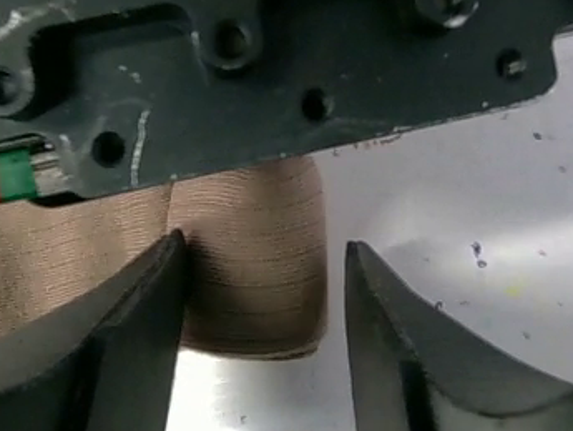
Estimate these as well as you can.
The point at (440, 245) lies at roughly 165 millimeters from the camera.
The range from the camera to the point at (0, 44) is 56 millimeters.
The point at (376, 52) lies at a distance from the point at (440, 245) of about 108 millimeters.
The estimated distance from the point at (230, 285) to the point at (416, 165) is 59 millimeters.
The camera's distance to the point at (416, 165) is greater than its distance to the point at (376, 52) by 103 millimeters.
Depth comparison of the point at (230, 285) and the point at (387, 87): the farther is the point at (230, 285).
A string stretched from the point at (430, 47) to the point at (0, 44) would measure 41 millimeters.
